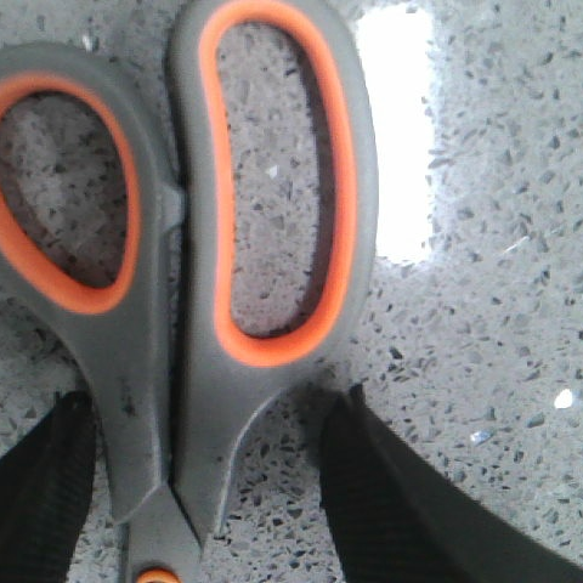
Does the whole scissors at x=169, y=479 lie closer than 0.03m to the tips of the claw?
Yes.
